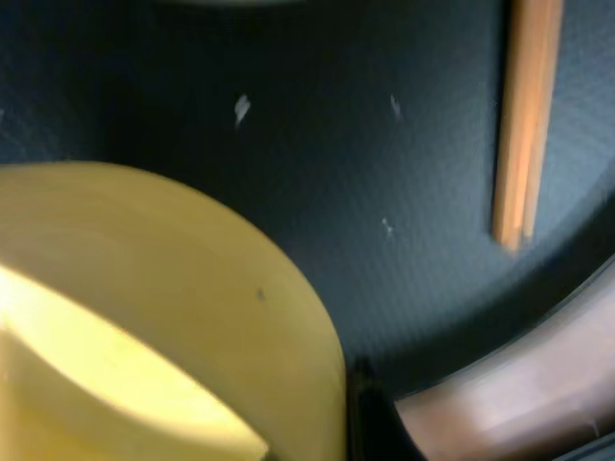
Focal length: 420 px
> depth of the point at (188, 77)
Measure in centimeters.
~13 cm
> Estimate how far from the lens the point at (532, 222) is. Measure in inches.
~7 in
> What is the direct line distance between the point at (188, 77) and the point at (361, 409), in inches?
~4 in
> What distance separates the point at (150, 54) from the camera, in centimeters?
~13 cm
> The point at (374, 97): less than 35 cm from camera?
Yes
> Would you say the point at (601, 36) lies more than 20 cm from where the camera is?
No
